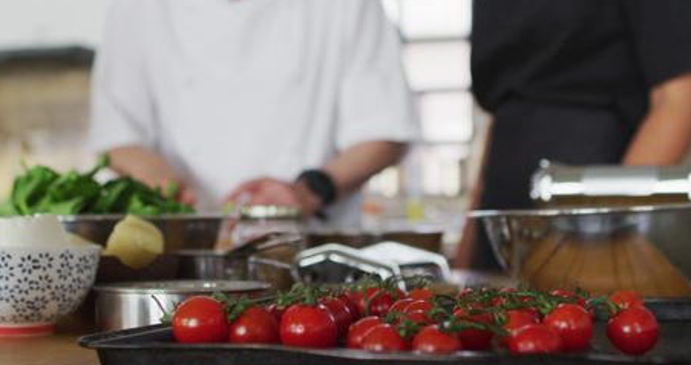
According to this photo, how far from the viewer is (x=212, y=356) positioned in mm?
653

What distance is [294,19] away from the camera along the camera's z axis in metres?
2.23

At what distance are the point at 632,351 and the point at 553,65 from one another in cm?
115

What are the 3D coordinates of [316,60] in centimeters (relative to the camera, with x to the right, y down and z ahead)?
(-6, -24, 224)

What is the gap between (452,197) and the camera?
21.2 feet

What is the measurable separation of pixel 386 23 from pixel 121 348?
1.69 metres

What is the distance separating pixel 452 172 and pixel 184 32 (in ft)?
14.5

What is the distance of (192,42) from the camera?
88.7 inches

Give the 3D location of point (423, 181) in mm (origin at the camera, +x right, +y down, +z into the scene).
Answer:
(454, -5, 6589)

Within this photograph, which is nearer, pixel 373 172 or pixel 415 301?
pixel 415 301

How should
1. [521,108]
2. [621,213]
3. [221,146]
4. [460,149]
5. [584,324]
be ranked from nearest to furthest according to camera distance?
[584,324] < [621,213] < [521,108] < [221,146] < [460,149]

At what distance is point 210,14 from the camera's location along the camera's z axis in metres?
2.23

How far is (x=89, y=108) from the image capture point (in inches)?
247

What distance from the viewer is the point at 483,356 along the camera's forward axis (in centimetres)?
60

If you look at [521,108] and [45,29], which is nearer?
[521,108]

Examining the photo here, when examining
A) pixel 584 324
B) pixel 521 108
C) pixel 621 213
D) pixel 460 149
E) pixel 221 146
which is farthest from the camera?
pixel 460 149

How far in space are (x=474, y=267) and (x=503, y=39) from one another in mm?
419

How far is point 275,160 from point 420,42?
15.2ft

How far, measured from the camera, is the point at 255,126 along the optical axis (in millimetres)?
2212

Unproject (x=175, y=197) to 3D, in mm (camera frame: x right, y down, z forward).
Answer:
(-250, 21, 1662)

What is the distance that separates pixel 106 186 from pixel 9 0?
6130mm

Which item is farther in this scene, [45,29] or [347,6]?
[45,29]

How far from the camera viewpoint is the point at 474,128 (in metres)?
6.55
